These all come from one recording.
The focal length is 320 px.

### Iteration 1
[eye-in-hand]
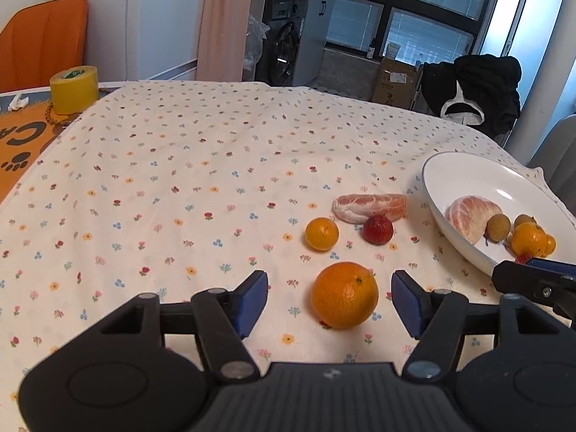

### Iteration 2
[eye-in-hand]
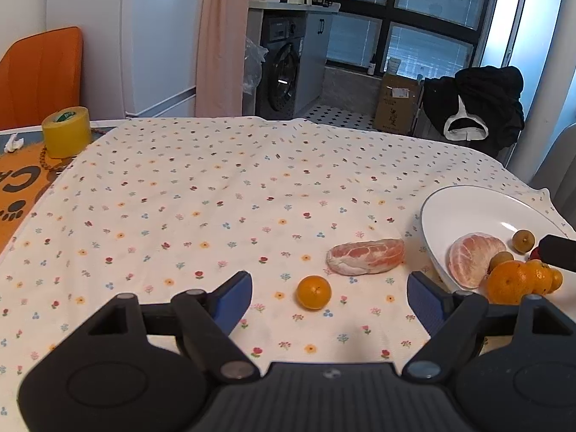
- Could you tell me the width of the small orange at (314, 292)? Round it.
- I'd say 1 in.
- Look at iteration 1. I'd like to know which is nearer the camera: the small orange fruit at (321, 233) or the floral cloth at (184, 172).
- The small orange fruit, by the look of it.
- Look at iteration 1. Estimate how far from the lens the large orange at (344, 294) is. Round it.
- I'd say 7 in.
